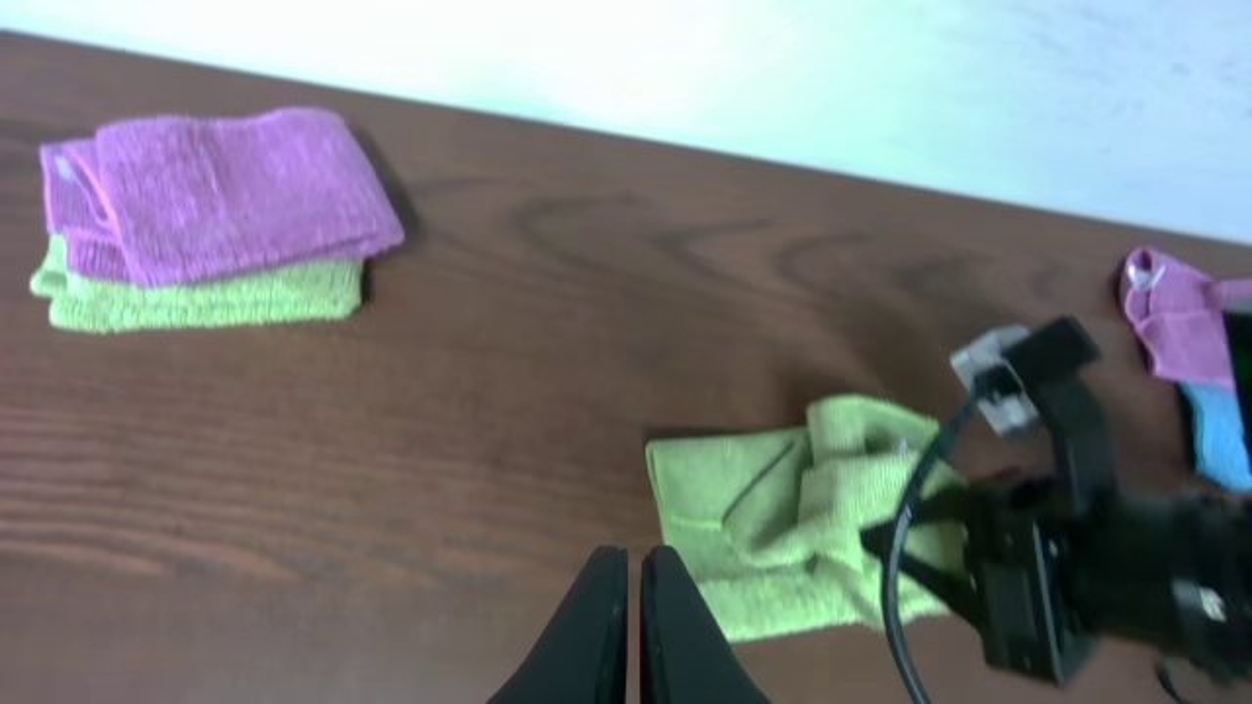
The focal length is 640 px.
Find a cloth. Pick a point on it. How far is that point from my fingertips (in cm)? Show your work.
Where the fingertips would meet: pixel (624, 577), depth ≈ 9.5 cm
Cloth: pixel (771, 497), depth ≈ 38.6 cm
Ahead = object depth − fingertip depth = 38.6 − 9.5 = 29.1 cm
Right of the fingertips ≈ 8.6 cm
Down from the fingertips ≈ 5.4 cm
Straight-line distance = √(ahead² + right² + down²) = √(29.1² + 8.6² + 5.4²) = 30.8 cm
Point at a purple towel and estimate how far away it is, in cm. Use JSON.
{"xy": [188, 202], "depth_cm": 33.1}
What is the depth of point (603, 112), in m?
0.519
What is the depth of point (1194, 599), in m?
0.209
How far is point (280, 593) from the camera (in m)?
0.323
